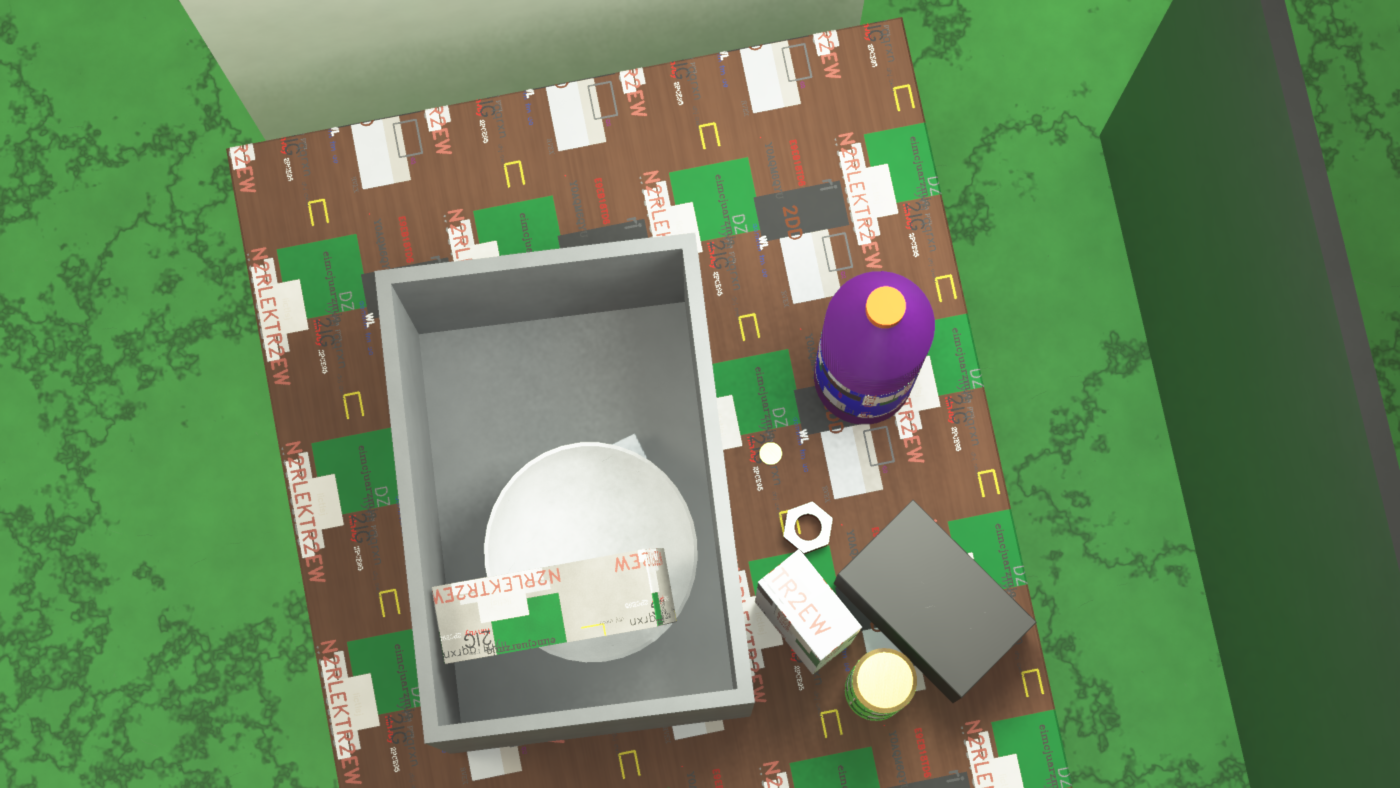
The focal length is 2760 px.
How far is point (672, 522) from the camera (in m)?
2.368
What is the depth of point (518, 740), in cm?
229.0
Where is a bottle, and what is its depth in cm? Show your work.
Position in the image: (872, 346)
Edge pixels: (822, 331), (922, 364)
Size in pixels = sqrt((922 - 822)^2 + (364 - 331)^2) = 105 px
True size: about 8.3 cm
Depth = focal length * true size / size in pixels = 2760 * 8.3 / 105 = 218.2 cm
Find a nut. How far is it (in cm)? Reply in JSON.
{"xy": [815, 514], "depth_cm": 238.4}
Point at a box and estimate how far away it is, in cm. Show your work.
Position in the image: (806, 611)
Edge pixels: (773, 571), (838, 652)
Size in pixels = sqrt((838 - 773)^2 + (652 - 571)^2) = 104 px
True size: about 8.3 cm
Depth = focal length * true size / size in pixels = 2760 * 8.3 / 104 = 220.3 cm
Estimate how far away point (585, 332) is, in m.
2.429
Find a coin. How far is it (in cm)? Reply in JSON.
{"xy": [770, 453], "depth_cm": 241.1}
